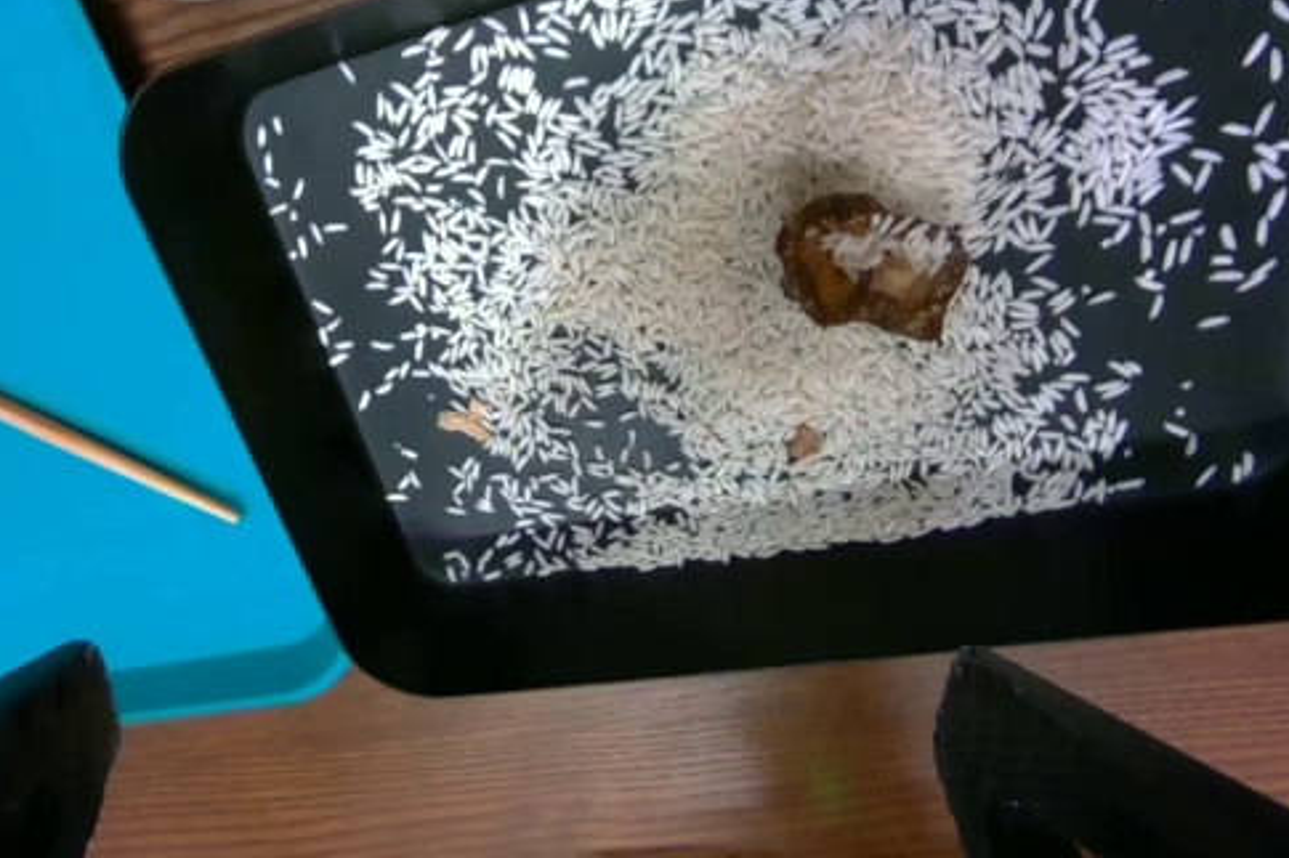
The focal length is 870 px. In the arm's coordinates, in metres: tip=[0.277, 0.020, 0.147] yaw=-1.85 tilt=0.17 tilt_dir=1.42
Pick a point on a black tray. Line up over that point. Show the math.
Black tray: at (1253, 553)
Where the gripper would land: (618, 264)
Error right in the image ≈ 0.165 m
Error up in the image ≈ -0.062 m
Image right, in the arm's axes = (cos(yaw), sin(yaw)) = (cos(-1.85), sin(-1.85)) = (-0.276, -0.961)
Image up, in the arm's axes = (-sin(yaw), cos(yaw)) = (0.961, -0.276)
Move = error right × image right + error up × image up = 0.165 × (-0.276, -0.961) + (-0.062) × (0.961, -0.276) = (-0.105, -0.141) m
New position = tip + move = (0.277, 0.020) + (-0.105, -0.141) = (0.172, -0.121) m
Distance to move = √((-0.105)² + (-0.141)²) = 0.176 m
Lined up already (within 0.02 m)? 0.176 ≥ 0.02, so no
